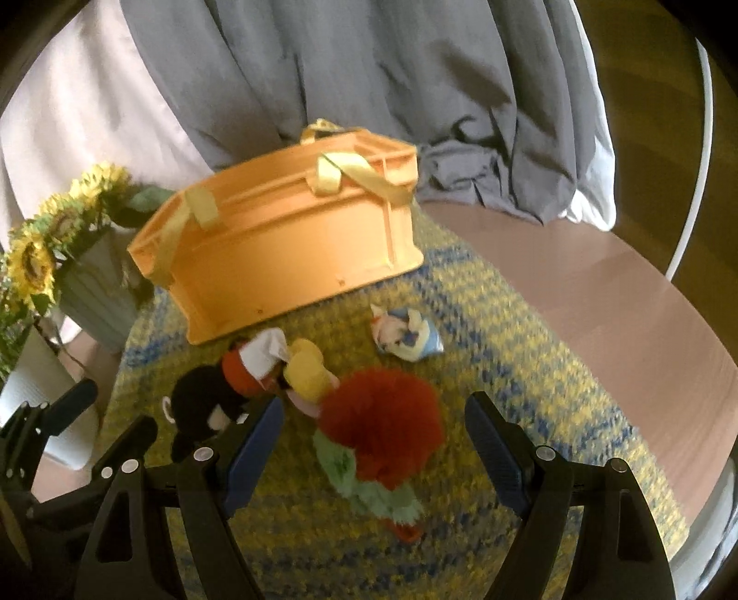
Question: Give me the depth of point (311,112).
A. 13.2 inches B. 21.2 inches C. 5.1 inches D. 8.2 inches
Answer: A. 13.2 inches

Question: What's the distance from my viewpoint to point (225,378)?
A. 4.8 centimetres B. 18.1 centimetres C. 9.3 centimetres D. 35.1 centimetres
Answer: B. 18.1 centimetres

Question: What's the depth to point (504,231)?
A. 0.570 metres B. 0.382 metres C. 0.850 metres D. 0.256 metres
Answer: B. 0.382 metres

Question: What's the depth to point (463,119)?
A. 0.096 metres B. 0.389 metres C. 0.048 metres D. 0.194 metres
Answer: B. 0.389 metres

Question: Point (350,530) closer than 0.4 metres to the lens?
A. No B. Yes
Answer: B. Yes

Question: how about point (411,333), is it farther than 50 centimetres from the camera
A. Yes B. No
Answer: B. No

